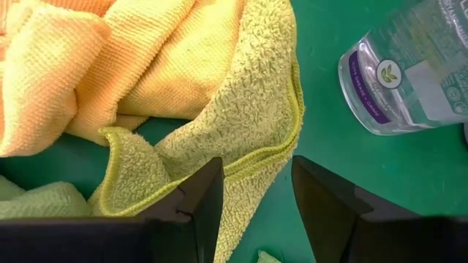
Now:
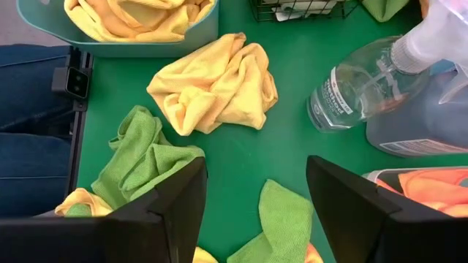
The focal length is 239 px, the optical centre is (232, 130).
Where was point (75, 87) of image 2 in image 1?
out of view
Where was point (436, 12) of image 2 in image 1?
out of view
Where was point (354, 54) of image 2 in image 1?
out of view
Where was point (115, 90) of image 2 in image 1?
out of view
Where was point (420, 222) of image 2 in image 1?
on the gripper
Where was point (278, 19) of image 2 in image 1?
out of view
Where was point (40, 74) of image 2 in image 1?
out of view
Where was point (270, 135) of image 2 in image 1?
hidden
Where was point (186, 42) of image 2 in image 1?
out of view
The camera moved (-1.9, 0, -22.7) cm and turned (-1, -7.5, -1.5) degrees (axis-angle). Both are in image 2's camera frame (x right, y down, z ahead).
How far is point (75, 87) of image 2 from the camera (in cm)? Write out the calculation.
Match in image 1: out of view, so can't triangulate
Estimated depth ≈ 38.6 cm
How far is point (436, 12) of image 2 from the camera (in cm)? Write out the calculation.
Match in image 1: out of view, so can't triangulate
Estimated depth ≈ 16.0 cm
